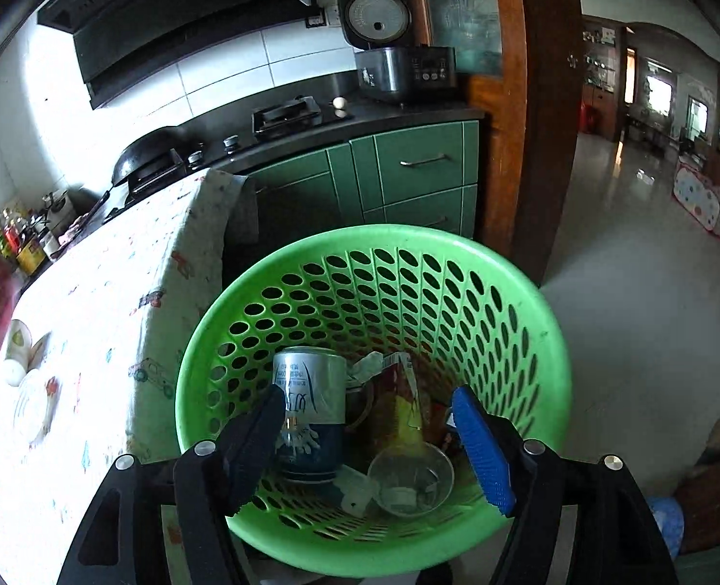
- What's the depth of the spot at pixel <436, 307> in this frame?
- The camera is 0.291 m from the spot at pixel <436, 307>.
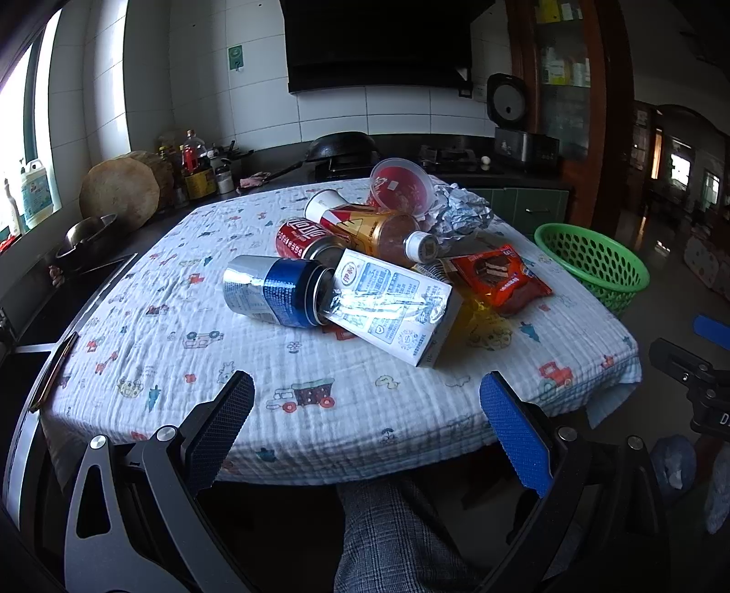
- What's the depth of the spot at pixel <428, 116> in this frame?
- The camera is 1.190 m from the spot at pixel <428, 116>.
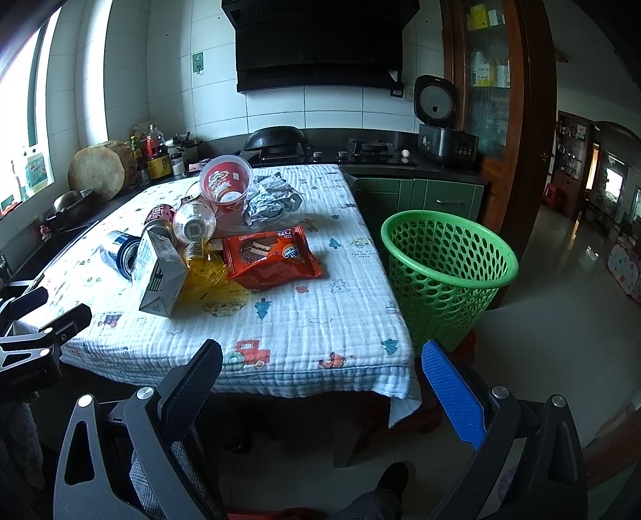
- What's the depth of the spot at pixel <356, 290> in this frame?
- The camera is 0.273 m from the spot at pixel <356, 290>.
